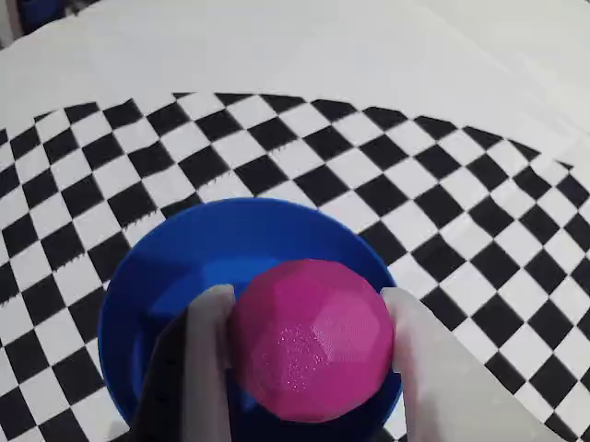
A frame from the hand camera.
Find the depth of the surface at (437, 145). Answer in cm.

26.1

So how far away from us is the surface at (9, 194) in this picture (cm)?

21.2

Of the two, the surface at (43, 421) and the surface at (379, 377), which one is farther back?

surface at (43, 421)

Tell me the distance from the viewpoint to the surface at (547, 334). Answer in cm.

20.4

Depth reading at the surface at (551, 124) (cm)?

28.8

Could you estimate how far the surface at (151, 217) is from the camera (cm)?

21.5

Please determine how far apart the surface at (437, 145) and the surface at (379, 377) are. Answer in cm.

17.7

